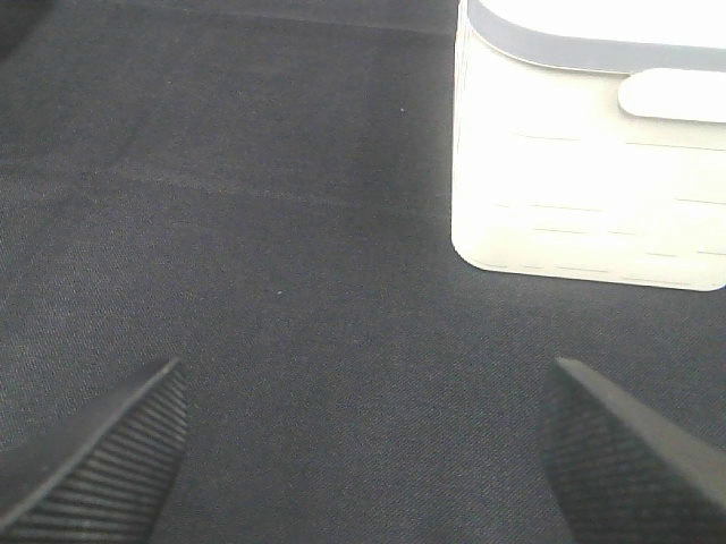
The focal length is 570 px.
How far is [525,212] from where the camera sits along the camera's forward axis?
37.6 cm

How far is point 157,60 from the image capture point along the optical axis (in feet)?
2.080

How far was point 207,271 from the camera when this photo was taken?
17.64 inches

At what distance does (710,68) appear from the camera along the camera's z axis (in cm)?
27.6

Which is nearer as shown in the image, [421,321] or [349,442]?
[349,442]

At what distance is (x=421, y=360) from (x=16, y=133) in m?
0.450

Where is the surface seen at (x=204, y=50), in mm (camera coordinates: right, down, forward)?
(-180, -229, 648)

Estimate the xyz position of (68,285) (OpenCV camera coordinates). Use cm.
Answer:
(-22.6, 2.5, 43.9)

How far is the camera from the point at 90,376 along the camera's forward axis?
39.1cm

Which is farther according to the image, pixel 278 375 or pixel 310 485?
pixel 278 375

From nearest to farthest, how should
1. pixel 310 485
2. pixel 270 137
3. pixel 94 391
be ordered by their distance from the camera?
pixel 310 485 < pixel 94 391 < pixel 270 137

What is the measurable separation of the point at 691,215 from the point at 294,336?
10.78 inches

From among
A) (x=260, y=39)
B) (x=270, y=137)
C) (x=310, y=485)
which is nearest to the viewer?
(x=310, y=485)

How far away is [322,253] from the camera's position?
46.0 centimetres

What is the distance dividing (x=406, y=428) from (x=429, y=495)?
0.042 meters

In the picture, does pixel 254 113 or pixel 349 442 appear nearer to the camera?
pixel 349 442

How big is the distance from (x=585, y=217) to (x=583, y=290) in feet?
0.283

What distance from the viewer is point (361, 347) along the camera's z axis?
405 millimetres

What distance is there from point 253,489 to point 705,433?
0.285 m

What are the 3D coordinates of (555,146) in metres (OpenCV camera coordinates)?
(0.110, -0.061, 0.328)

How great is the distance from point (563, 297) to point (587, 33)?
0.217 metres

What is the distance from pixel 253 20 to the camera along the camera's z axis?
2.261 feet

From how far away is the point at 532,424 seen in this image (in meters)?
0.369
